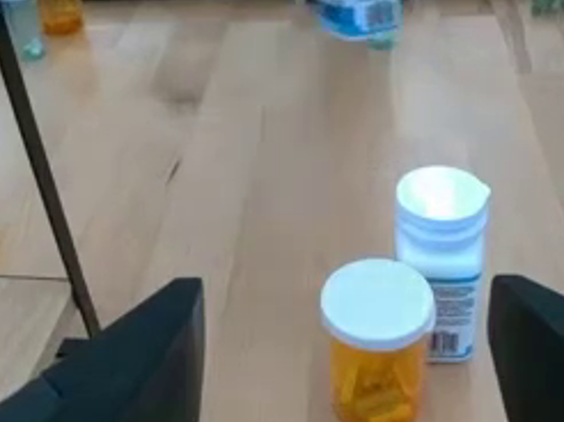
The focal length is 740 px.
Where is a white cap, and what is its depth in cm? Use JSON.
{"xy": [379, 299], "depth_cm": 29.4}
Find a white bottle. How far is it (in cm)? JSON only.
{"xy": [443, 260], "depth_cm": 31.5}
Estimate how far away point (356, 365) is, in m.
0.294
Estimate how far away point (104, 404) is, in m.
0.067
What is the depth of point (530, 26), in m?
0.627
